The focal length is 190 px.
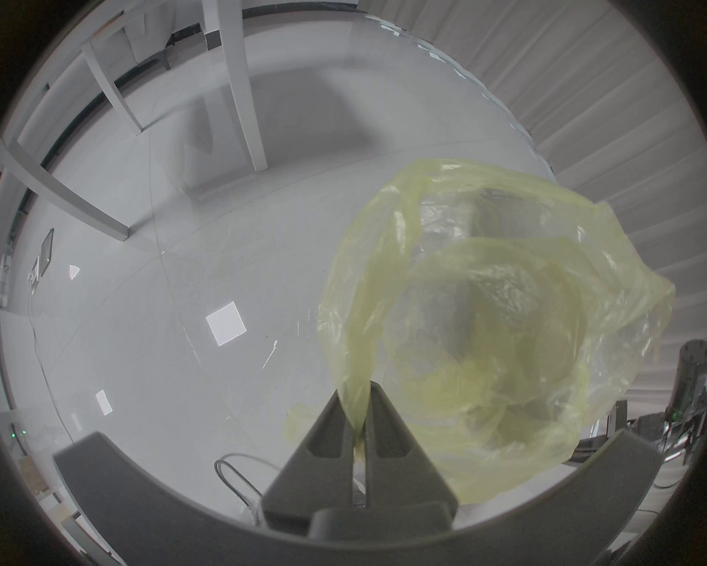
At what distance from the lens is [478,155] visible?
464 mm

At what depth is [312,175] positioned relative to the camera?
33.4cm

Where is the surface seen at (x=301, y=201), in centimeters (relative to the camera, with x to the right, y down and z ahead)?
(-9.2, -14.8, 32.2)

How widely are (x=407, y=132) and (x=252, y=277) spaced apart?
509mm

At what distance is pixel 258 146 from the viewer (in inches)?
10.15

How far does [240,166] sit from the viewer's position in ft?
1.01

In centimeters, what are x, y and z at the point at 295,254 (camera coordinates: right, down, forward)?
(-9.5, -4.8, 30.6)

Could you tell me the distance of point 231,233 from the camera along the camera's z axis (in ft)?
0.94

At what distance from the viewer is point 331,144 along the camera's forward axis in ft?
1.17

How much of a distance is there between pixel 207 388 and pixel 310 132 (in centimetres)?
53.8

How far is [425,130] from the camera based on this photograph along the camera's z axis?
0.43m

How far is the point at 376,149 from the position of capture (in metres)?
0.38

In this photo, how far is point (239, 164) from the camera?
307mm

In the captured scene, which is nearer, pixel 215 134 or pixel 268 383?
pixel 268 383

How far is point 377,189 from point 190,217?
1.189 ft

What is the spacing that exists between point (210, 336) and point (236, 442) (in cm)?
18.8

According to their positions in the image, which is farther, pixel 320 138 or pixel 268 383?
pixel 320 138

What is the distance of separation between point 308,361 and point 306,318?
68mm

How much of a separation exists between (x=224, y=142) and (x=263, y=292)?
34.9 cm

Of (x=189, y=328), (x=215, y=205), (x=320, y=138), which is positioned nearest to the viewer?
(x=189, y=328)

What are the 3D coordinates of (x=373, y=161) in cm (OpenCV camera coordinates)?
(4.6, -26.3, 36.9)

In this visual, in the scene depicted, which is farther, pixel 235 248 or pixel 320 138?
pixel 320 138

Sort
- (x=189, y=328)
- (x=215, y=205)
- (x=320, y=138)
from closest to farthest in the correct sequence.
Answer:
1. (x=189, y=328)
2. (x=215, y=205)
3. (x=320, y=138)
